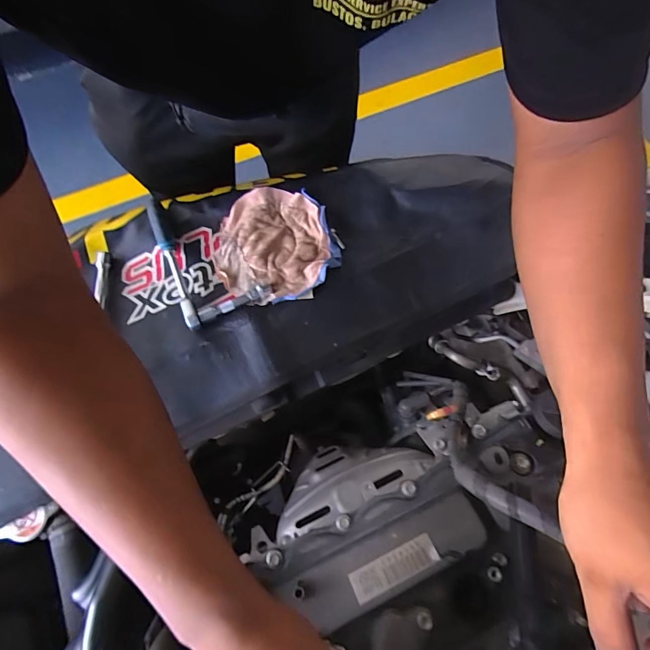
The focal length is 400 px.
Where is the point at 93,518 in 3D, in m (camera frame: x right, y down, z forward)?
(-0.139, 0.116, 0.237)

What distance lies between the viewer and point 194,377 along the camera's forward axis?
0.46 meters

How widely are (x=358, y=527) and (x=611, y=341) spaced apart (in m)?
0.29

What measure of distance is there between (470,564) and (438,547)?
4.4cm

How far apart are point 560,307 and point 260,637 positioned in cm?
29.7

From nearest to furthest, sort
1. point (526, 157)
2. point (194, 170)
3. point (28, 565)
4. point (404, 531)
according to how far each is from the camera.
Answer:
point (526, 157) < point (404, 531) < point (28, 565) < point (194, 170)

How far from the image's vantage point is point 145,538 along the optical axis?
0.776ft

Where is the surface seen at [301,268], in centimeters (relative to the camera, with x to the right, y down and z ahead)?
(-3.0, -7.2, 50.0)

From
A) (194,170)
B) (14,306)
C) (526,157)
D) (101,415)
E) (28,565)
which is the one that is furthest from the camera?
(194,170)

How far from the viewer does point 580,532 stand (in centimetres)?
24.6

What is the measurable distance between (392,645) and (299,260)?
1.317ft

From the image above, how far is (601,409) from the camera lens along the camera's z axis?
10.12 inches

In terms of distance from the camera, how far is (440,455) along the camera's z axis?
460mm

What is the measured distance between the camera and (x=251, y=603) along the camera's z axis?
249mm

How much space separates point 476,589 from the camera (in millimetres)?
380

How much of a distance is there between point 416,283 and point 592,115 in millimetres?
260

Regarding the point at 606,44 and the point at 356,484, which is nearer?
the point at 606,44

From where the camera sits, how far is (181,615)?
0.795 ft

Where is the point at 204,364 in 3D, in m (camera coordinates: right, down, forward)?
(-0.141, 0.046, 0.462)

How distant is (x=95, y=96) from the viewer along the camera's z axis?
533 millimetres

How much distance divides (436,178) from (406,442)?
372 millimetres

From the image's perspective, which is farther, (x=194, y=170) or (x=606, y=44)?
(x=194, y=170)

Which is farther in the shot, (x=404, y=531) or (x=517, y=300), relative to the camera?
(x=517, y=300)
